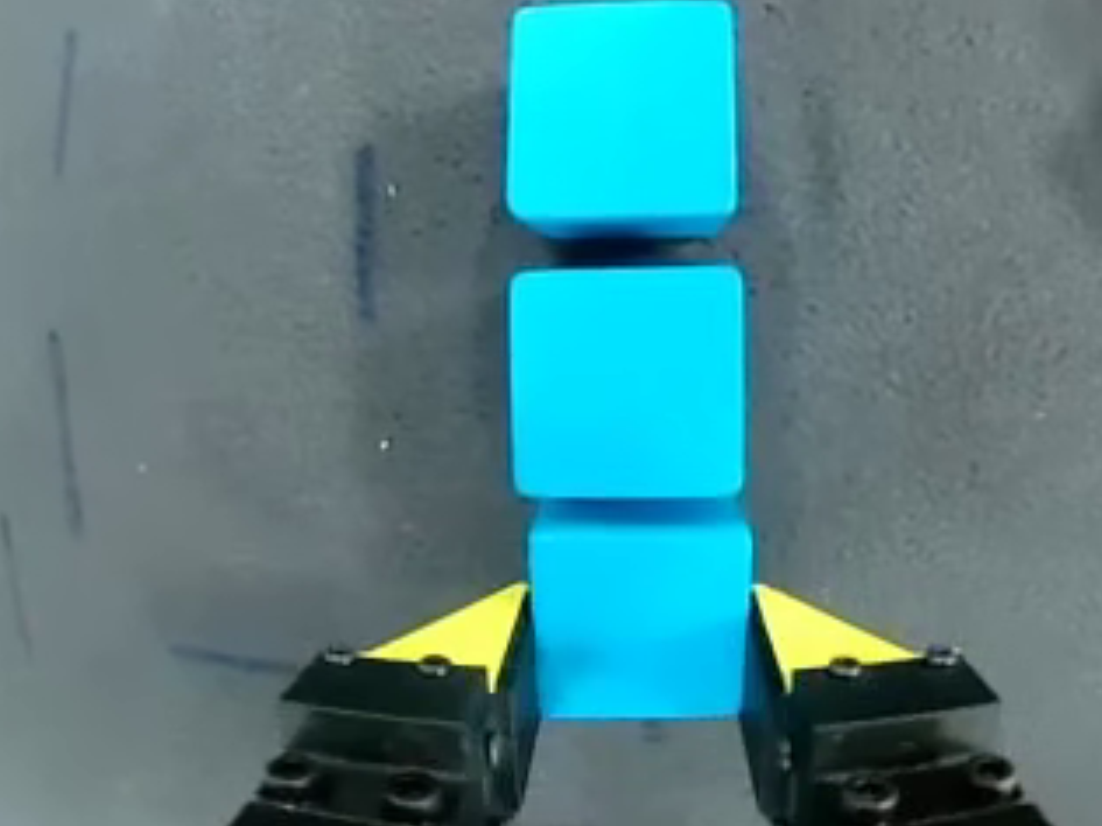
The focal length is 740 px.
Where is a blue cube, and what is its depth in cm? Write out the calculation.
Position in the image: (624, 89)
Edges: (509, 117), (736, 117)
Size in the image = 736 - 509 = 227 px
True size ≈ 3.0 cm
Depth = focal length * true size / size in the image = 740 * 3.0 / 227 = 9.8 cm
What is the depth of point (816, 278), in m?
0.122
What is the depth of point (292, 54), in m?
0.126
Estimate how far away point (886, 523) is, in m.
0.122
